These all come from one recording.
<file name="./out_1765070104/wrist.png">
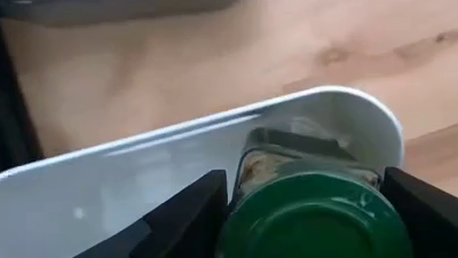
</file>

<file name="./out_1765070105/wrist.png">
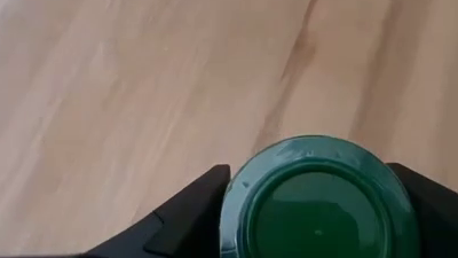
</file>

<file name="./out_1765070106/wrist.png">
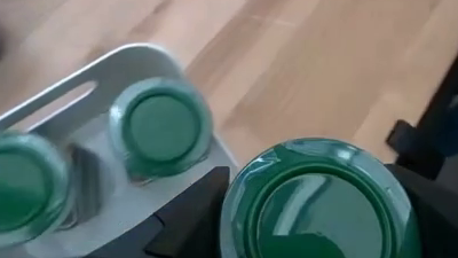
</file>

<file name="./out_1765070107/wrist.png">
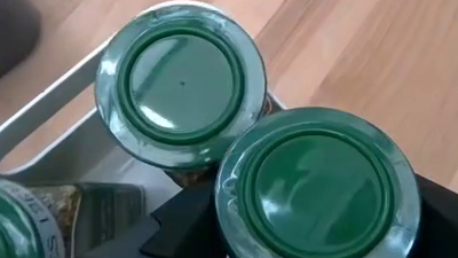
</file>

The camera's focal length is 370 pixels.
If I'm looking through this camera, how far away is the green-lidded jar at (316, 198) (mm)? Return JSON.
{"result_mm": 78}

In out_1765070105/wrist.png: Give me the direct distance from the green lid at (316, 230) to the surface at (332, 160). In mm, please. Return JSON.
{"result_mm": 15}

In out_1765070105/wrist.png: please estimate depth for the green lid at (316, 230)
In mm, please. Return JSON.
{"result_mm": 75}

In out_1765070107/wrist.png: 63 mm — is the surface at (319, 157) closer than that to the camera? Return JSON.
{"result": false}

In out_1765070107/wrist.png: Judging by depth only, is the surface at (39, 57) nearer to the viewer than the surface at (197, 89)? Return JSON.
{"result": false}

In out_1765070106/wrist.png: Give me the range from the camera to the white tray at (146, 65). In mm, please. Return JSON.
{"result_mm": 211}

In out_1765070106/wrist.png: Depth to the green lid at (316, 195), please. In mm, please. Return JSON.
{"result_mm": 80}

